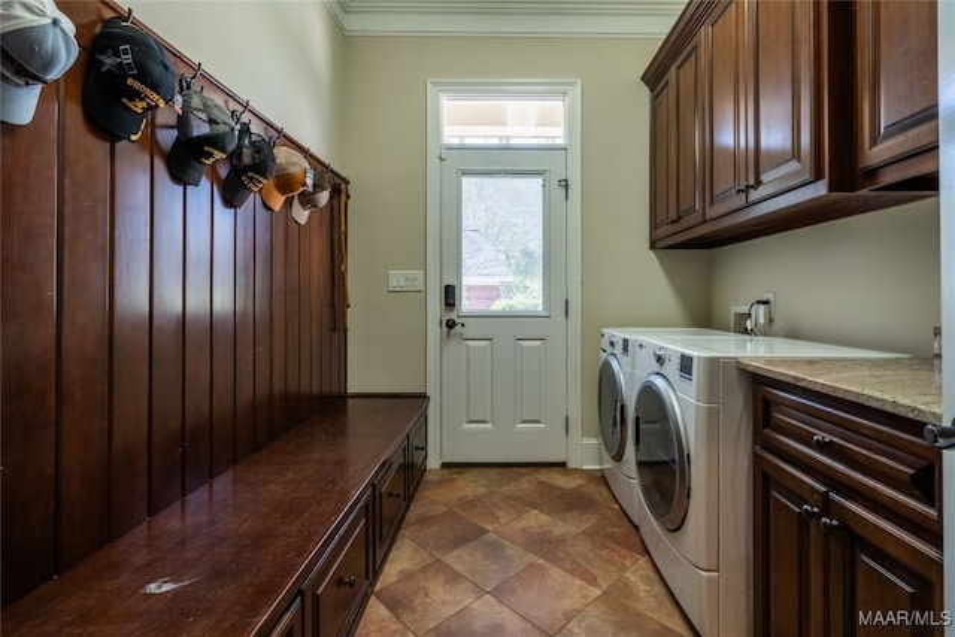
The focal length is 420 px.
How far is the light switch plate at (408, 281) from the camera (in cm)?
260.4
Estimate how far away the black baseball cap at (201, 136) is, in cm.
115.5
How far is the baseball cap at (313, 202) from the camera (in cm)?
193.0
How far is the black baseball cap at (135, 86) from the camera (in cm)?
91.0
